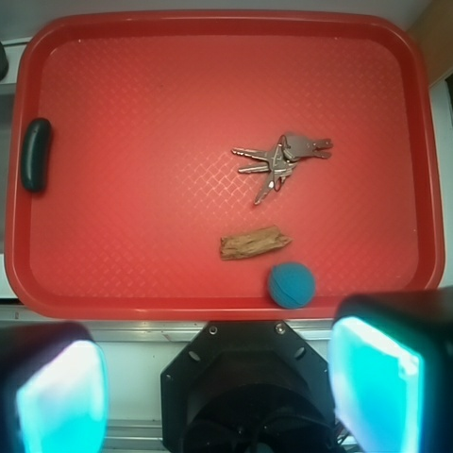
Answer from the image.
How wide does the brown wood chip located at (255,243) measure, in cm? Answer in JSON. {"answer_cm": 2.3}
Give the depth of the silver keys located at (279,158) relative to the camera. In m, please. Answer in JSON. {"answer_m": 0.299}
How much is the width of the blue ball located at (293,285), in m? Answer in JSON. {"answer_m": 0.040}
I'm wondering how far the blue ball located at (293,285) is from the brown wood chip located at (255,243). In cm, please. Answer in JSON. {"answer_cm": 5.2}
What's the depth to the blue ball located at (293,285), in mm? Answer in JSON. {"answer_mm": 261}
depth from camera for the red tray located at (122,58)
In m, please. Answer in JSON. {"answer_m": 0.307}
